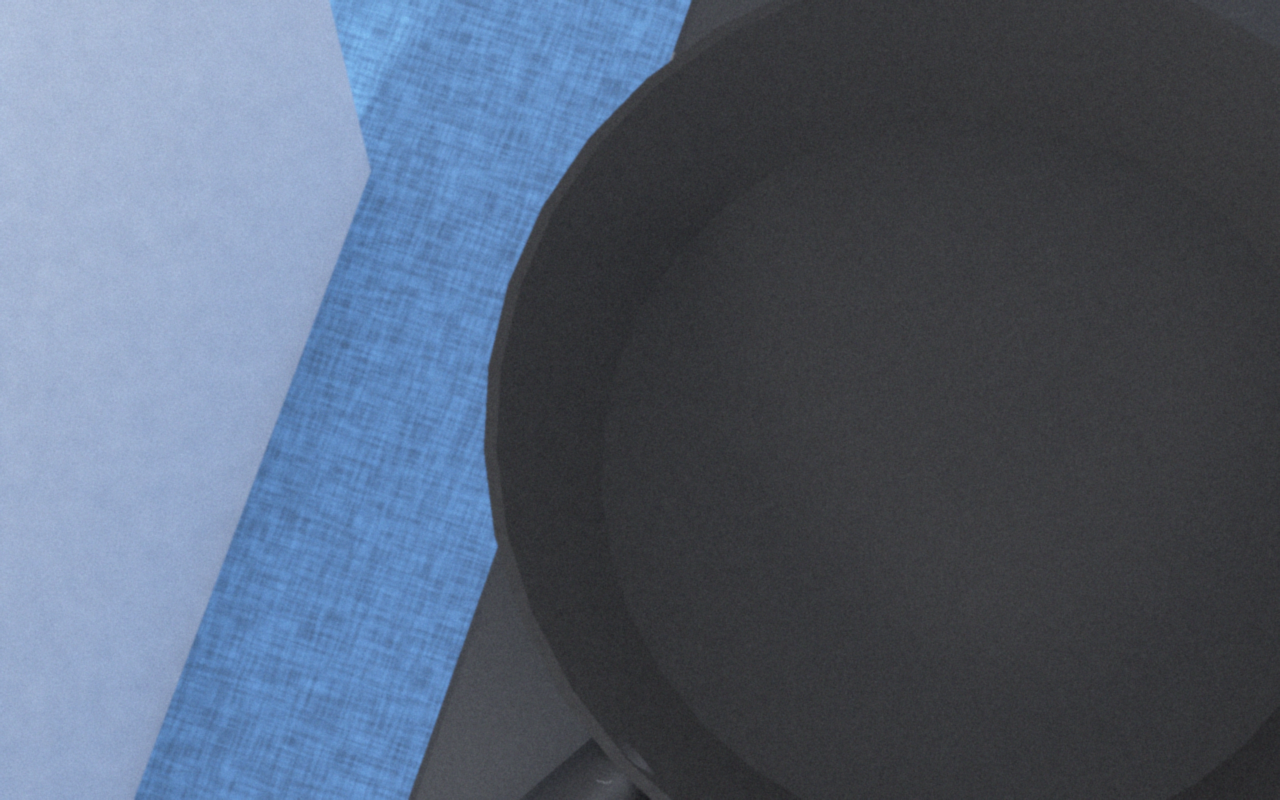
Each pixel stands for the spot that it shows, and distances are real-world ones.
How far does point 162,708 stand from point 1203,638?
0.861 m

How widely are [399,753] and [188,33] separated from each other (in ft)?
1.508

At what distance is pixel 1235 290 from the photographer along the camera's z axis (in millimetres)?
841

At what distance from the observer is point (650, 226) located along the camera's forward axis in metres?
0.834

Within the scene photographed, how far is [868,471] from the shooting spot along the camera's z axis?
2.719 feet

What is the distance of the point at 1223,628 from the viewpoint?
0.817 metres

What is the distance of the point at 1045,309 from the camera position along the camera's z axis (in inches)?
33.08

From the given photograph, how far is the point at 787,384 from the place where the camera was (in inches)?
32.88

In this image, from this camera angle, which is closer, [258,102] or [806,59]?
[806,59]

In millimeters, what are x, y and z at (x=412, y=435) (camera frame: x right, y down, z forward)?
(-112, 17, 1641)

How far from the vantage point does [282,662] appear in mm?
1610

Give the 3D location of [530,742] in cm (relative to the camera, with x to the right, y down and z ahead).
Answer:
(-2.7, 8.3, 81.5)

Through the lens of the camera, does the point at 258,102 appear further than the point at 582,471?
Yes

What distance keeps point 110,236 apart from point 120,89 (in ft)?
0.230

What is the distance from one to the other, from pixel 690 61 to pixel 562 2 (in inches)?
35.38

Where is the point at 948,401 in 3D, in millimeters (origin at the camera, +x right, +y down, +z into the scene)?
(77, 0, 834)

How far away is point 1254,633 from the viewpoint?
0.817 meters

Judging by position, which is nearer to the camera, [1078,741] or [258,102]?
[1078,741]

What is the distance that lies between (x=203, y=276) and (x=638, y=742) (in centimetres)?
66.3

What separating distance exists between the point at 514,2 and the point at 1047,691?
0.947 m

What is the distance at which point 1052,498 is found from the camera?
827 mm
